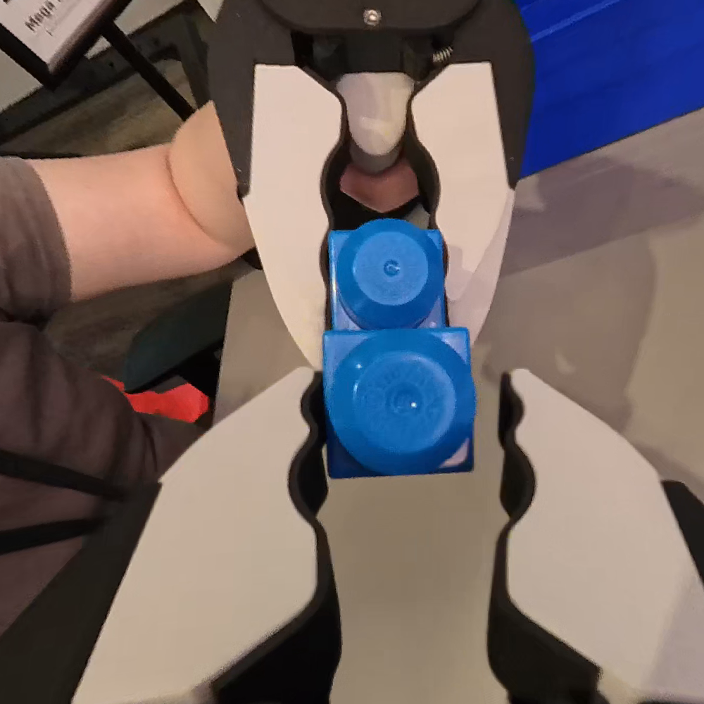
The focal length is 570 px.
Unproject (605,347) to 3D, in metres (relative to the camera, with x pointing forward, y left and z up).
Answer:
(0.315, -0.149, 0.001)

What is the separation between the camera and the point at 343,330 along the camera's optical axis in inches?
4.94

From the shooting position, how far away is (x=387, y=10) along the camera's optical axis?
0.595 feet

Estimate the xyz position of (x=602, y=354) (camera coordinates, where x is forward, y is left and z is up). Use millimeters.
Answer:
(314, -147, -3)

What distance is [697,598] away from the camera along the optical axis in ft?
0.21

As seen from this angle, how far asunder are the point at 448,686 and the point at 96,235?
15.26 inches

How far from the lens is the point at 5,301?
443 millimetres

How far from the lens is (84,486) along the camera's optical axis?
0.42 m

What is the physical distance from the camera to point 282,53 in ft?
0.60

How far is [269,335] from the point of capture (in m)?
0.47

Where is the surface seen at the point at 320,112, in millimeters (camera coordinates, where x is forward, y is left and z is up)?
(180, 7, 70)

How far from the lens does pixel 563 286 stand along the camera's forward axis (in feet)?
1.15

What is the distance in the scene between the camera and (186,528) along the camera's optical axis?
0.281 feet
